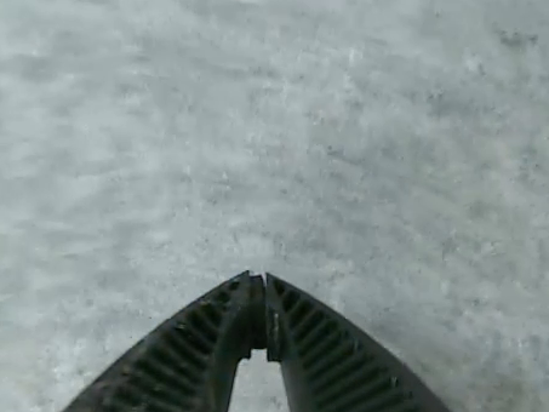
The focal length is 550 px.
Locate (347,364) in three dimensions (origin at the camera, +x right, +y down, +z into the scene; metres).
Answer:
(0.013, 0.029, 0.101)

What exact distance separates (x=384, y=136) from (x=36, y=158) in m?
0.109

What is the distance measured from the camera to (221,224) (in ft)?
0.569

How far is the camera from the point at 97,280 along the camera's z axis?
17.4 centimetres

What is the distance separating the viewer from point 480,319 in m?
0.170

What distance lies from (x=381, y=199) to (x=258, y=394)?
7.1 centimetres

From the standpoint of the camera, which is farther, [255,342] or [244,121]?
[244,121]

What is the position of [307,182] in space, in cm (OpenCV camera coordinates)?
(1.0, -0.7, 17.3)

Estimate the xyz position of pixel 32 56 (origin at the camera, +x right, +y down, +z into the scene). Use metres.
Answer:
(-0.076, -0.047, 0.178)

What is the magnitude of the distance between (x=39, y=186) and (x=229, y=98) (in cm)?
6.5

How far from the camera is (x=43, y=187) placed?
0.575 feet

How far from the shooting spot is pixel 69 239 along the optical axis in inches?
6.87

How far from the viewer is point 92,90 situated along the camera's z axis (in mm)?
177

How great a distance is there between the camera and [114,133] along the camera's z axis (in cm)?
17.6

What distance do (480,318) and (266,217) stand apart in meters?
0.074

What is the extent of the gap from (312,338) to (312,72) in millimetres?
95

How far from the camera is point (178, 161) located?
175 millimetres

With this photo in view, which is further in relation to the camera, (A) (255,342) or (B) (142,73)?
(B) (142,73)

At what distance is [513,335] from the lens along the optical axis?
17.0cm

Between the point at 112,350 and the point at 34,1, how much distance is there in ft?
0.367

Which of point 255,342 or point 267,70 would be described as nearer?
point 255,342
